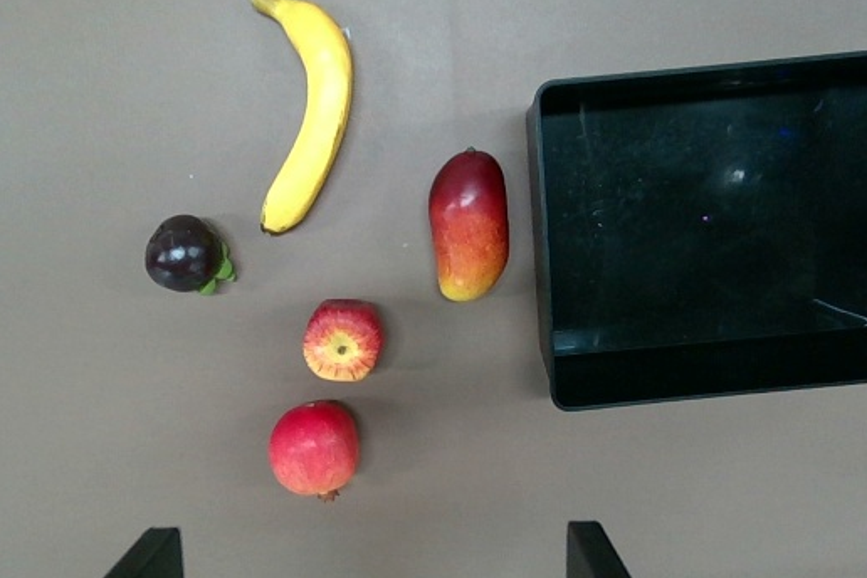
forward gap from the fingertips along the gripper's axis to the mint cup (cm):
not in frame
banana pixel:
(310,106)
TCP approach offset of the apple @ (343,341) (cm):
35.3
